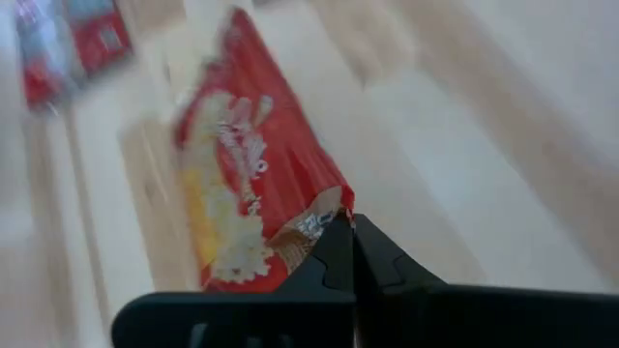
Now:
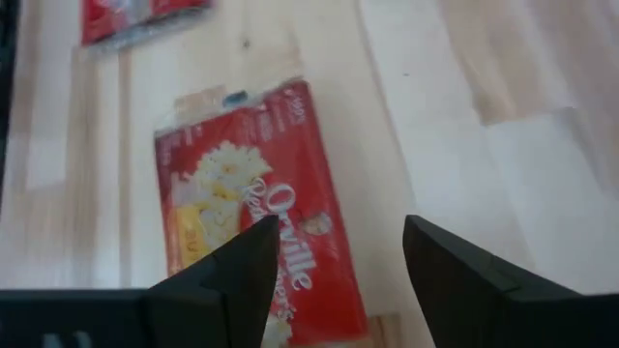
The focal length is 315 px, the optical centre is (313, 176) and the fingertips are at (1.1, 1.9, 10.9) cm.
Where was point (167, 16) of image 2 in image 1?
[99, 72]
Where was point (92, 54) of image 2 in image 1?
[42, 121]
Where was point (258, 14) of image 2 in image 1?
[173, 48]
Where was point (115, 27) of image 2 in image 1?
[55, 90]
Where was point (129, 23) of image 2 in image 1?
[66, 84]
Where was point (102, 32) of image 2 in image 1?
[44, 96]
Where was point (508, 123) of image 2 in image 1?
[380, 80]
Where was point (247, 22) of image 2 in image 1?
[165, 57]
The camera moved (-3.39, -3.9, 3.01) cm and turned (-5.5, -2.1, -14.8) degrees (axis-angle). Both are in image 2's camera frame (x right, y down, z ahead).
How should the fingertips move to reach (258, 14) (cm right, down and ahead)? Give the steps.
Same point in image 1: (173, 48)
Lens distortion: small
Without the rotation = (173, 48) rotated by (5.5, 2.1, 14.8) degrees = (222, -18)
Disparity in x = 222 - 258 = -36 px
Pixels from centre = 222 - 313 = -91 px
Depth = (focal length * move right - pixels from centre * move ahead) / disparity = (315 * (-3.39) - (-91) * 3.01) / (-36) = (-1067.85 - (-273.91)) / (-36) = -793.94 / (-36) = 22.1 cm
Right of the camera = (x - centre x) * depth / focal length = (258 - 313) * 22.1 / 315 = -3.9 cm
Down from the camera = (y - centre y) * depth / focal length = (14 - 176) * 22.1 / 315 = -11.4 cm
From the fingertips = (right, down, depth) - fingertips = (-3.9, -11.4, 22.1) - (1.1, 1.9, 10.9) = (-5.0, -13.3, 11.2) cm
Would closing now pinch that exact spot? no
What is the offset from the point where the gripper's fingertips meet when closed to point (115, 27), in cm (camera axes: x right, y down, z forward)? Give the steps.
Same point in image 1: (55, 90)
Lens distortion: small
Without the rotation = (55, 90) rotated by (5.5, 2.1, 14.8) degrees = (98, -4)
Disparity in y = -4 - 27 = -31 px
Pixels from centre = -4 - 176 = -180 px
Depth = (focal length * move down - pixels from centre * move ahead) / disparity = (315 * (-3.9) - (-180) * 3.01) / (-31) = (-1228.5 - (-541.8)) / (-31) = -686.7 / (-31) = 22.2 cm
Right of the camera: about -14.1 cm
Down from the camera: about -10.7 cm
From the fingertips = (right, down, depth) - fingertips = (-14.1, -10.7, 22.2) - (1.1, 1.9, 10.9) = (-15.2, -12.6, 11.3) cm
Would closing now pinch that exact spot? no
